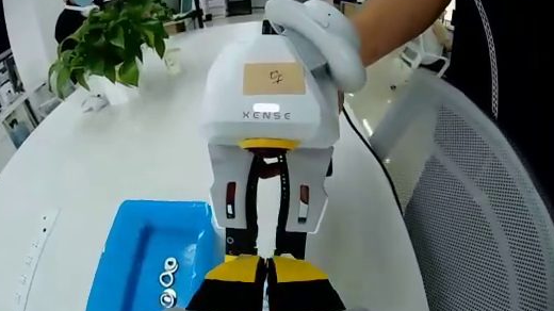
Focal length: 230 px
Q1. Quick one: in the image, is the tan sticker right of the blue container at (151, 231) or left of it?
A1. right

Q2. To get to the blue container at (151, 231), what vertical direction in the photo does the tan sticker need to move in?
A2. down

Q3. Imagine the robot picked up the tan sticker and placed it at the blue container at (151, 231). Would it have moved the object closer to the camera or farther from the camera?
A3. farther

